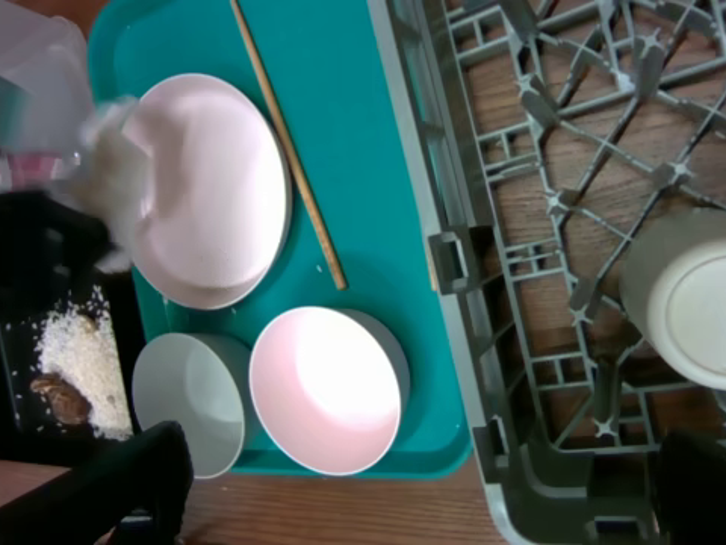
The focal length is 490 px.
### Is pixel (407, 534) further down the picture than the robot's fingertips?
Yes

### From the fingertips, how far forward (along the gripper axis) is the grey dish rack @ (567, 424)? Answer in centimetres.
Approximately 16.6 cm

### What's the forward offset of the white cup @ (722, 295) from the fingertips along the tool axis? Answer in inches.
Approximately 3.2 in

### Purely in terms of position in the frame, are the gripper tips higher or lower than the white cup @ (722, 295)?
Lower

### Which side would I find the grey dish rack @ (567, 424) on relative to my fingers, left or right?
Right

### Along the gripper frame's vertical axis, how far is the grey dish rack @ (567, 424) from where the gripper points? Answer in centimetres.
14.2 cm down

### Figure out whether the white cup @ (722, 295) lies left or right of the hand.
Right

